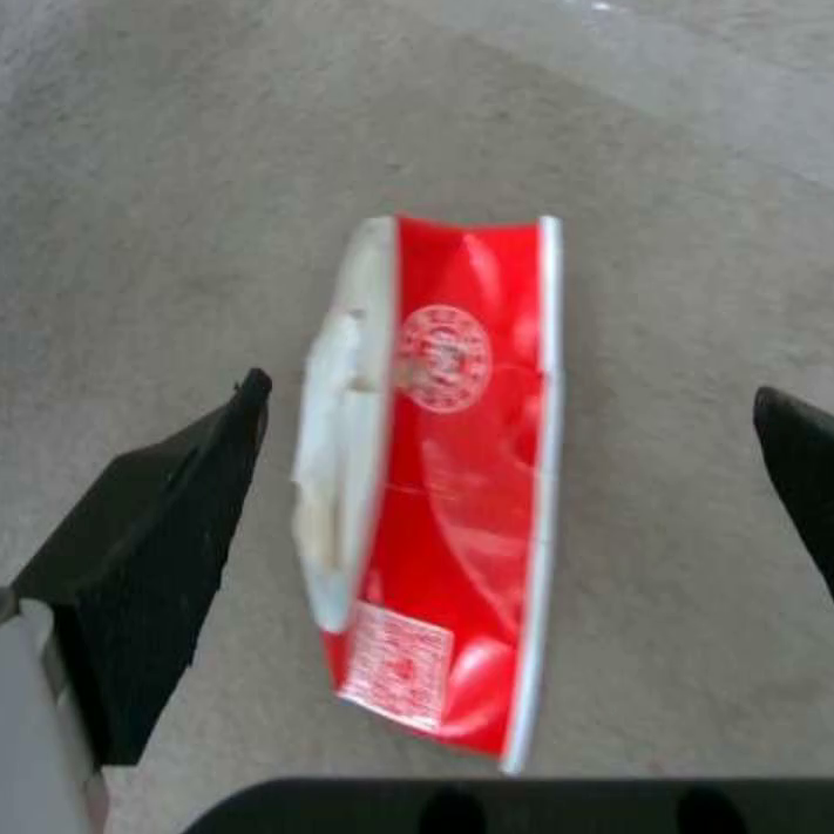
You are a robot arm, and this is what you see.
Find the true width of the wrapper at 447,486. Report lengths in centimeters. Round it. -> That'd be about 10 cm.
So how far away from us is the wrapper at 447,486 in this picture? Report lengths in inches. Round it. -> It's about 8 in away.
